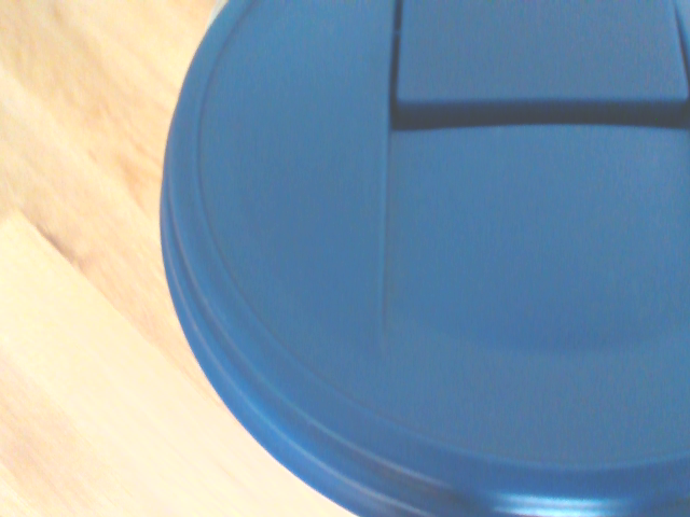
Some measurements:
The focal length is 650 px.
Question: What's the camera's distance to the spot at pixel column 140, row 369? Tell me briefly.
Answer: Depth: 15.3 in.

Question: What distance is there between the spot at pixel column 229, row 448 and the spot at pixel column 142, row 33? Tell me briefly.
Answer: About 10.1 in.

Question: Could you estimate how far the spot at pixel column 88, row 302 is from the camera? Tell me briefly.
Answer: About 15.2 in from the camera.

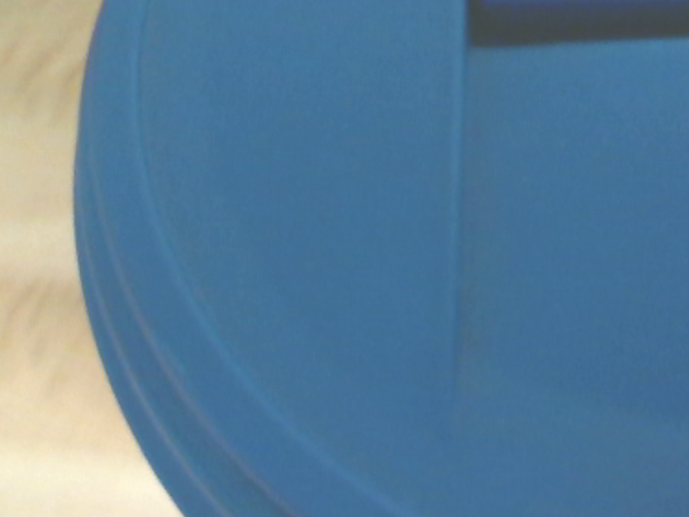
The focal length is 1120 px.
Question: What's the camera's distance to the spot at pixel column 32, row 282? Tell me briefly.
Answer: Depth: 14.1 in.

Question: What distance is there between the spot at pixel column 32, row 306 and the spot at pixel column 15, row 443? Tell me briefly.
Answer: About 1.7 in.

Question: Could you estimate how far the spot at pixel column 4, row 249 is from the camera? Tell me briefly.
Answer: About 14.2 in from the camera.

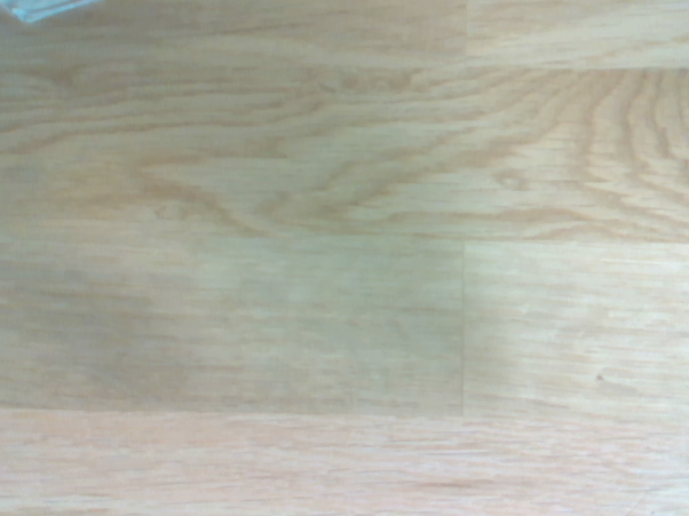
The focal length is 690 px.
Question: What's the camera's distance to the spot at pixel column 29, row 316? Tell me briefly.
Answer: Depth: 8.1 in.

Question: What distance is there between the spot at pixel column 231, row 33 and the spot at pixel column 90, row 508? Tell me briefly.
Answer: About 5.7 in.

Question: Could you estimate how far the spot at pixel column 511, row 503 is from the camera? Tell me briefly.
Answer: About 8.0 in from the camera.

